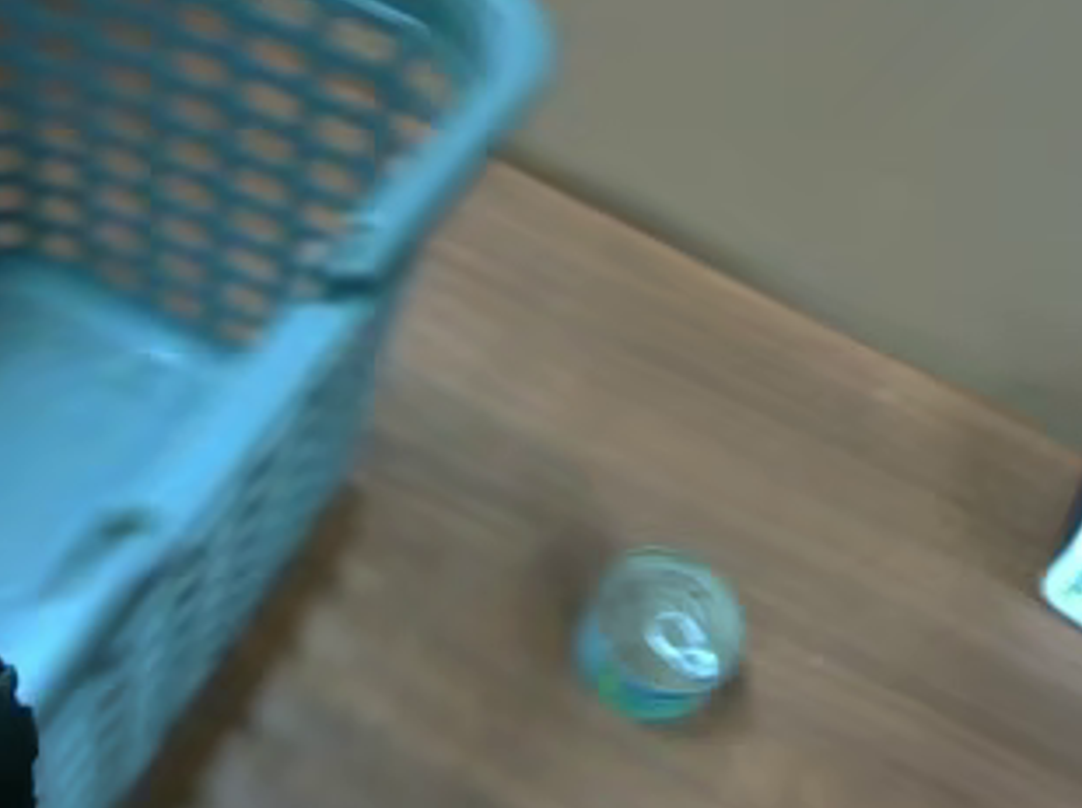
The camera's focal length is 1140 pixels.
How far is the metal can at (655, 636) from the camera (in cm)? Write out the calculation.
Actual size ≈ 7.8 cm
Edges: (599, 693), (716, 577)
Size in the image = √((716 − 599)² + (693 − 577)²) = 165 px
Distance = focal length × actual size ÷ size in the image = 1140 × 7.8 ÷ 165 = 53.9 cm
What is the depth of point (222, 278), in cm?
54.5
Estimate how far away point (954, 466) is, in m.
0.700
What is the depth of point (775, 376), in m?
0.711
